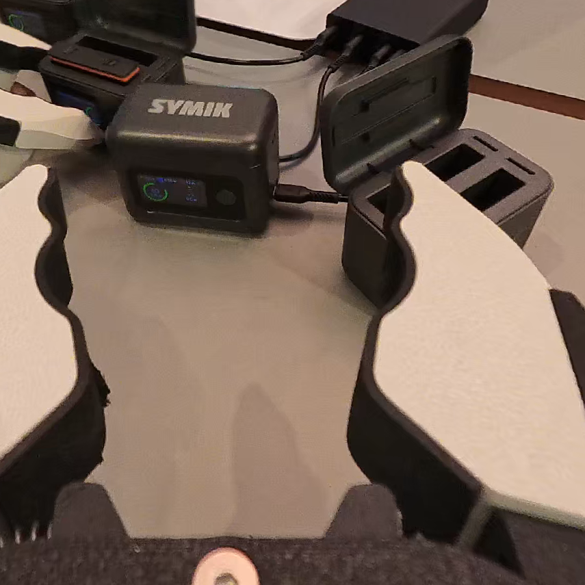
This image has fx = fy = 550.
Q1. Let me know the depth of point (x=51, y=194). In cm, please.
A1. 11.0cm

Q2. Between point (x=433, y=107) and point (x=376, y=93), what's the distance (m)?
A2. 0.040m

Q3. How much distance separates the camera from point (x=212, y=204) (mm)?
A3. 254mm

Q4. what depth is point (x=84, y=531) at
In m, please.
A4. 0.059m

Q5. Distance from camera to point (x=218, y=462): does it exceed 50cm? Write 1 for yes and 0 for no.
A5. 0

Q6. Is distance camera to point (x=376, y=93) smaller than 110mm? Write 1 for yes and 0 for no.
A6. 0

